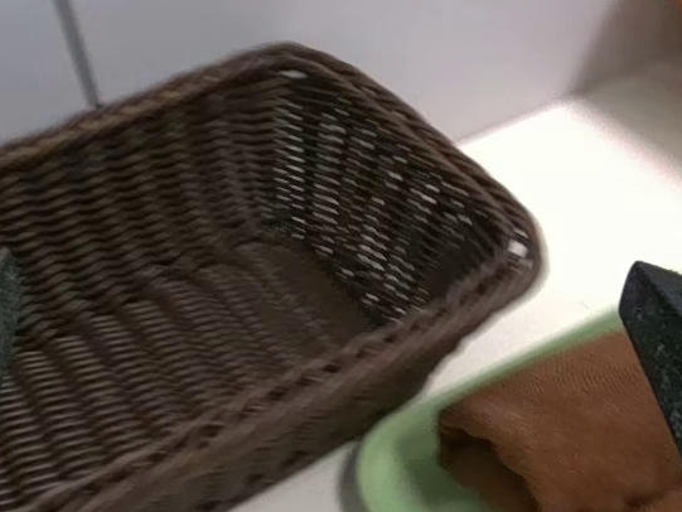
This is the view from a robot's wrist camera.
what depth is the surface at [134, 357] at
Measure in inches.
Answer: I'd estimate 15.2 inches.
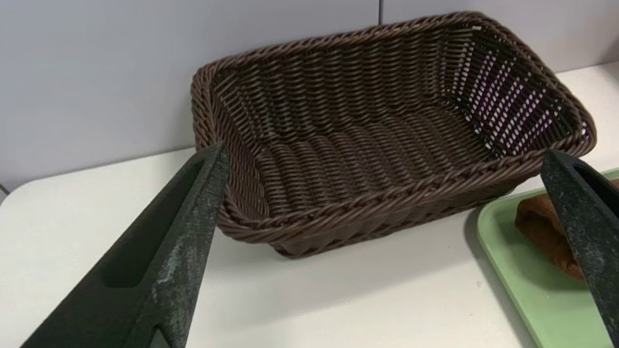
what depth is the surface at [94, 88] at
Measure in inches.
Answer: I'd estimate 15.6 inches.
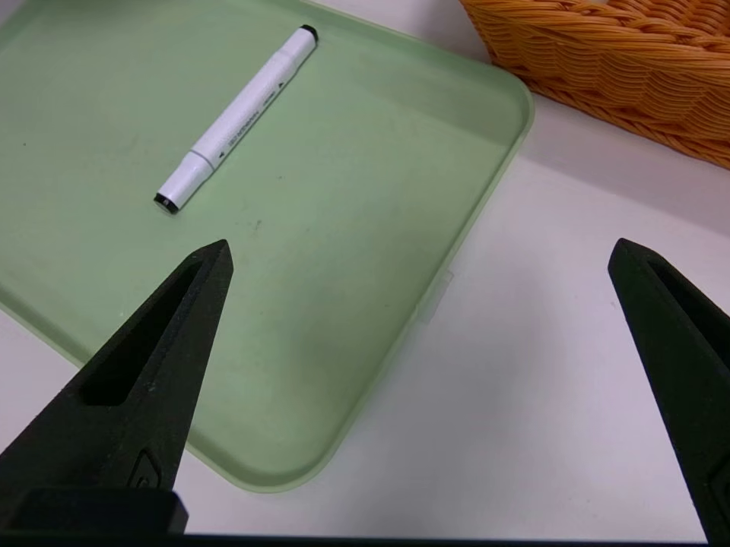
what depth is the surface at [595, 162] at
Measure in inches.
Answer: I'd estimate 10.9 inches.
